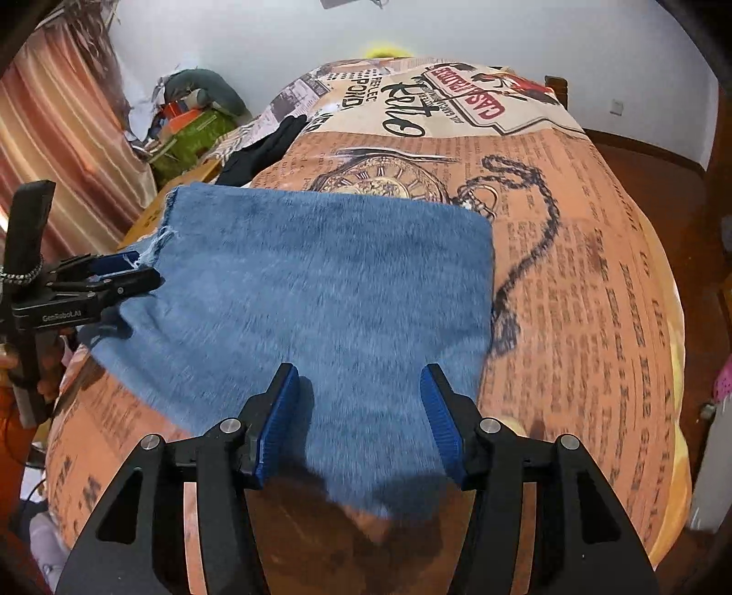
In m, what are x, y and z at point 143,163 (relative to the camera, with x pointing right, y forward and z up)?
(-1.396, 1.254, 0.909)

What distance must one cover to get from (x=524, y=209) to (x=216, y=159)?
3.032ft

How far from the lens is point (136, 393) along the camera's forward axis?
0.370 ft

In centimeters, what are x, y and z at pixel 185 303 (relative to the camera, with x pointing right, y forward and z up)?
(-11.6, 16.2, 0.0)

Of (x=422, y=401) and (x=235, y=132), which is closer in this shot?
(x=422, y=401)

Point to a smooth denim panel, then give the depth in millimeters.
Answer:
(320, 275), 158 millimeters

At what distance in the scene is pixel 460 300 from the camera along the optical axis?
0.453ft

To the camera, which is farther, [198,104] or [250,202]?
[198,104]

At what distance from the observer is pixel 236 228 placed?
0.183 metres

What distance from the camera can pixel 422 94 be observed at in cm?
37.3

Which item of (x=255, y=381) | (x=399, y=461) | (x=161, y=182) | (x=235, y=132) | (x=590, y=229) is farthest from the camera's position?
(x=161, y=182)

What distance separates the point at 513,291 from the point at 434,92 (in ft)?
1.336

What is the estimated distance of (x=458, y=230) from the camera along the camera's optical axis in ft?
0.494

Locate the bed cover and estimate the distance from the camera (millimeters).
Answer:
[572, 275], 143 millimeters

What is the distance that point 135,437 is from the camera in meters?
0.099

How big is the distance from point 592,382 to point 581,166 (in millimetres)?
209

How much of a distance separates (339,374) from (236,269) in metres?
0.100

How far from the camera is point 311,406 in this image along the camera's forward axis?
123 millimetres

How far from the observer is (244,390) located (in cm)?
12.3
